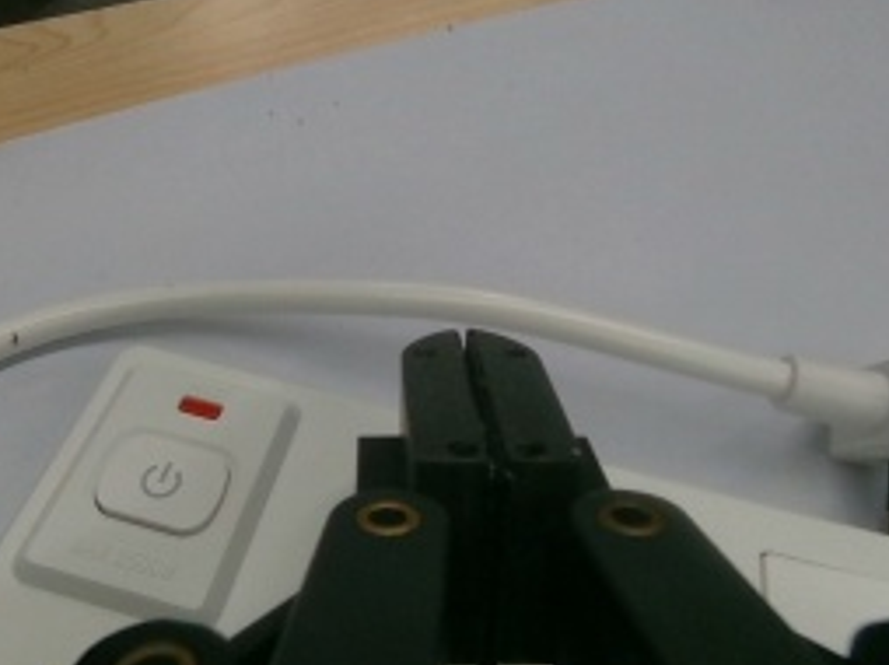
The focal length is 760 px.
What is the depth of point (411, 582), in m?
0.062
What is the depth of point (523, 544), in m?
0.077
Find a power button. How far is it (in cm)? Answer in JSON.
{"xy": [166, 477], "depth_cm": 10.9}
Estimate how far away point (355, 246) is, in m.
0.183
